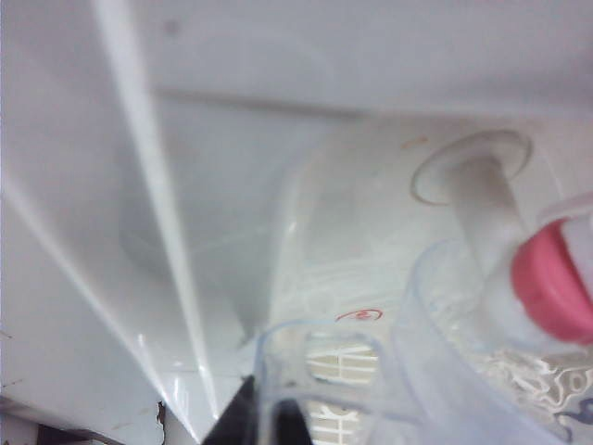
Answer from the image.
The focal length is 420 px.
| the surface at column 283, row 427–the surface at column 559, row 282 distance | 5.7 cm |
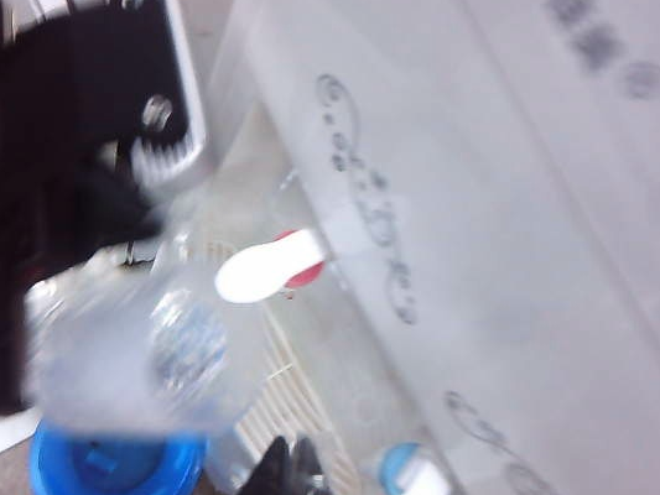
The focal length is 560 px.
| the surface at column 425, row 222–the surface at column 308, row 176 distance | 6.1 cm |
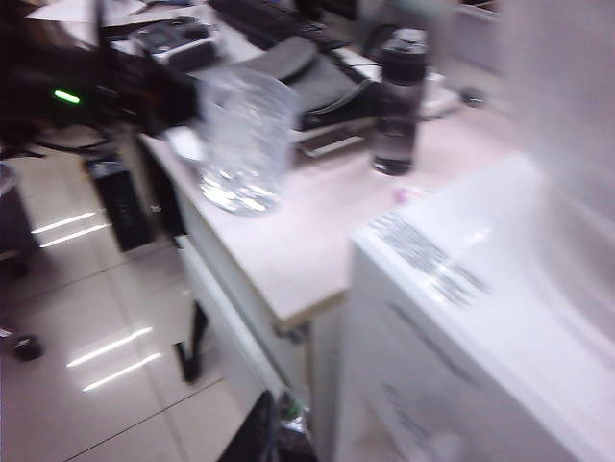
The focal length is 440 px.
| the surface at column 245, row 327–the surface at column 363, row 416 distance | 36.8 cm |
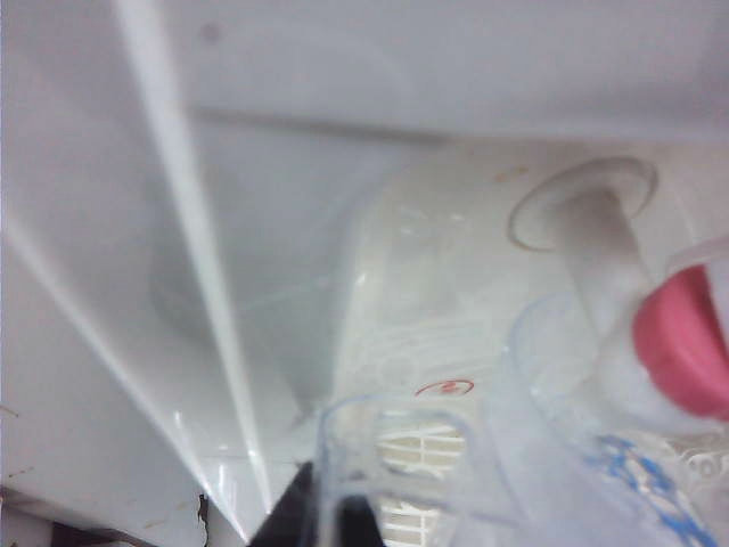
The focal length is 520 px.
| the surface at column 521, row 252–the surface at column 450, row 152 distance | 3.3 cm |
